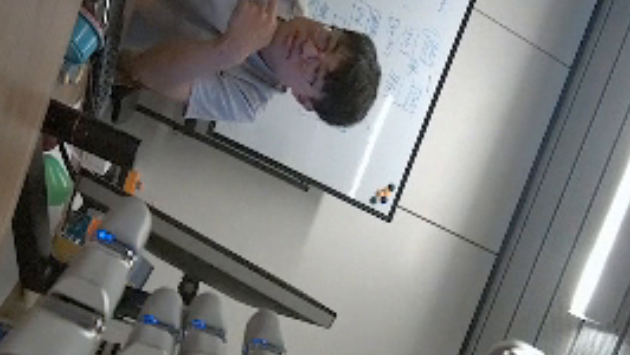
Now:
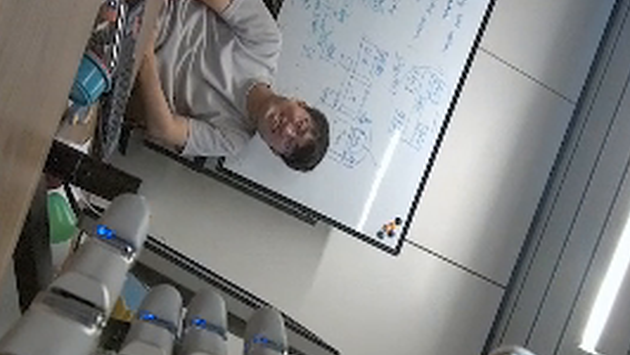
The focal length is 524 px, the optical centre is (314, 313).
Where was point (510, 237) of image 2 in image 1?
[502, 203]
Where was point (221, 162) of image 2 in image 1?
[212, 126]
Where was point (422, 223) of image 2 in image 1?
[415, 189]
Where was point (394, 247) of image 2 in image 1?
[387, 213]
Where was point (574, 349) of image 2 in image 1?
[563, 314]
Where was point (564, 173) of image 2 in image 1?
[557, 139]
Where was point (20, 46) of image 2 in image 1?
out of view
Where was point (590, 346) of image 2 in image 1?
[579, 311]
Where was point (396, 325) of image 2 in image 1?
[388, 291]
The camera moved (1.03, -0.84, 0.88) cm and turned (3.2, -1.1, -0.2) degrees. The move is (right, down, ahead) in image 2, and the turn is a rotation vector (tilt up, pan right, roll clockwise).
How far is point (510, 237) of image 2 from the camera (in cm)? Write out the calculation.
Match in image 1: (502, 203)
Lens distortion: small, but non-square pixels can throw off triangulation
Depth by eye ~ 231.8 cm
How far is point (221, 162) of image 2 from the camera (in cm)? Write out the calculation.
Match in image 1: (212, 126)
Lens distortion: small, but non-square pixels can throw off triangulation
Depth by eye ~ 190.4 cm
